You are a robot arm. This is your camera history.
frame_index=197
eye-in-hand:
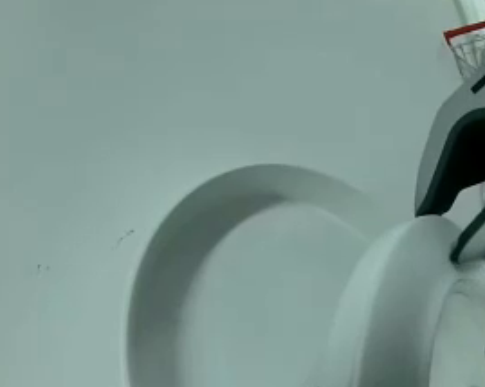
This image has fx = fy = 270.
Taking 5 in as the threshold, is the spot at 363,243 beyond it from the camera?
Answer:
yes
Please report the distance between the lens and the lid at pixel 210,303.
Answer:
Estimated at 7.6 in.
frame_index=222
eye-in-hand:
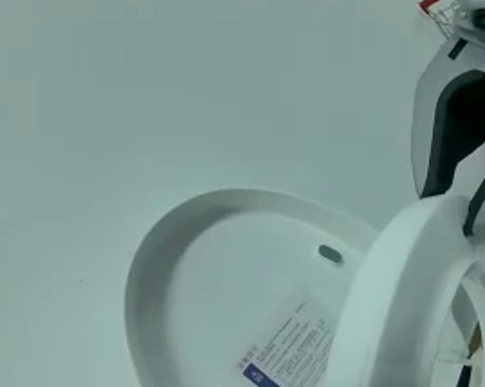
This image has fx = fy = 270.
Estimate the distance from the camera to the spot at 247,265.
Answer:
Depth: 13.8 in.
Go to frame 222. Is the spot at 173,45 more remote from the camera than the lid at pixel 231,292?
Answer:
yes
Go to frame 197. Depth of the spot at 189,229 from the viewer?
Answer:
The spot at 189,229 sits about 7.9 in away.
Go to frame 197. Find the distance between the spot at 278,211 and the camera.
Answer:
That's 10.0 in.
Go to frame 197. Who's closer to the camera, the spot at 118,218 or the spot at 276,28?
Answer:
The spot at 118,218 is closest.
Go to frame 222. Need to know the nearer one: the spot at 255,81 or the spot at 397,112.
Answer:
The spot at 255,81 is nearer the lens.
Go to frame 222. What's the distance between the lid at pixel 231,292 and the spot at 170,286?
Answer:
2.8 in
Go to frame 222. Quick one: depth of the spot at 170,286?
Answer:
The spot at 170,286 sits about 12.5 in away.
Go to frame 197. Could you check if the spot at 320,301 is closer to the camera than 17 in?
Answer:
yes
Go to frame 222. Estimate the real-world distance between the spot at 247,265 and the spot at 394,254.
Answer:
roughly 10.7 in
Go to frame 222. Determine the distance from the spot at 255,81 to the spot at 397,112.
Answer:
Close to 14.9 in.
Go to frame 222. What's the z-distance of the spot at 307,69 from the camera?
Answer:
21.0 in or so.
